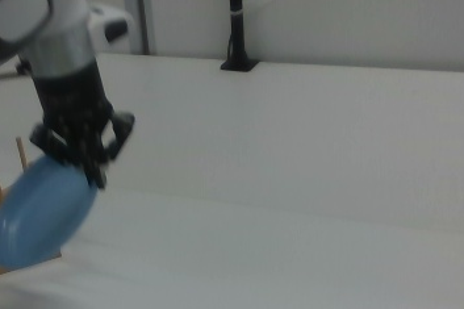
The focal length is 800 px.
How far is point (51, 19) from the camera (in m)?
0.81
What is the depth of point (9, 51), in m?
0.77
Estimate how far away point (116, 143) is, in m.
0.94
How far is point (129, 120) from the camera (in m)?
0.93
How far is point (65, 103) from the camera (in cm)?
88.1
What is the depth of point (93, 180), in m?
0.98
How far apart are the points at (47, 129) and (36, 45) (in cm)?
13.7
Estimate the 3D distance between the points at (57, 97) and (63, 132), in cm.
5.9
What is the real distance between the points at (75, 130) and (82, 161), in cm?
4.3
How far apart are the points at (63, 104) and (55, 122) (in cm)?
5.3
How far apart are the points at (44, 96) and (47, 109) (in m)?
0.02
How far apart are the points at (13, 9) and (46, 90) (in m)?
0.14
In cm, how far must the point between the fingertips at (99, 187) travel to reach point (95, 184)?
1.4
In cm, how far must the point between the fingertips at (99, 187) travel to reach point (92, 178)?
2.3
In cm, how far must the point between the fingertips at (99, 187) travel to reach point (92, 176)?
2.6
